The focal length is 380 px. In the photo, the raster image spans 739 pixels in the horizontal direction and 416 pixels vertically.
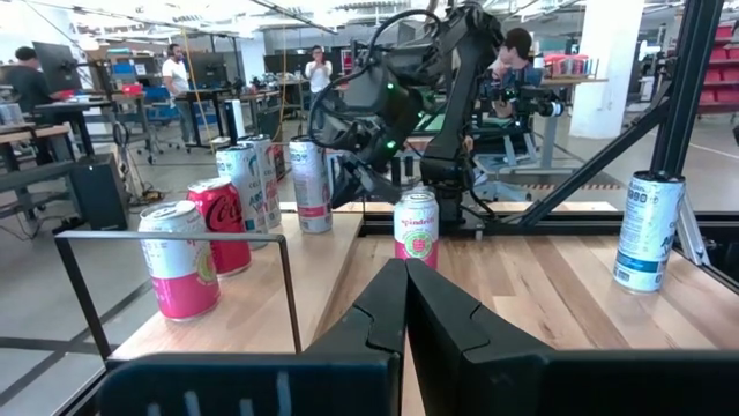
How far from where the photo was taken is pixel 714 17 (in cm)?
52.9

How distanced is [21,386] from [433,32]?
2108 millimetres

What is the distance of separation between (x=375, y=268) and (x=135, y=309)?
203.6 cm

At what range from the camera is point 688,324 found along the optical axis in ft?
1.441

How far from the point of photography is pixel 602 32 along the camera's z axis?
367.2 cm

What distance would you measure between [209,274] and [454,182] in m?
0.430

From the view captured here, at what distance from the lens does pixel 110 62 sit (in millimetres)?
4229

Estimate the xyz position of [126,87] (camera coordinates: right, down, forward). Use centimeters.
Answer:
(-285.4, -143.7, 430.1)

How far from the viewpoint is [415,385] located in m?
0.372

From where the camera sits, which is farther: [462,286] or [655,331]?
[462,286]

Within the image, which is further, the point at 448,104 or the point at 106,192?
the point at 106,192

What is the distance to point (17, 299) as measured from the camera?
2.205 m

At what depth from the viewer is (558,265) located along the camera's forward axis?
0.585 meters

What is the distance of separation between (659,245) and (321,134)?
474 millimetres

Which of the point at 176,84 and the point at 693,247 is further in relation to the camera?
the point at 176,84

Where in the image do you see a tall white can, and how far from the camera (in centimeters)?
[644, 229], 47.5 centimeters

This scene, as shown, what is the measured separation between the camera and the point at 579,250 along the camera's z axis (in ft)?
2.057

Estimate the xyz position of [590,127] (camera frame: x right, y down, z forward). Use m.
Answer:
(2.387, -0.910, 4.055)
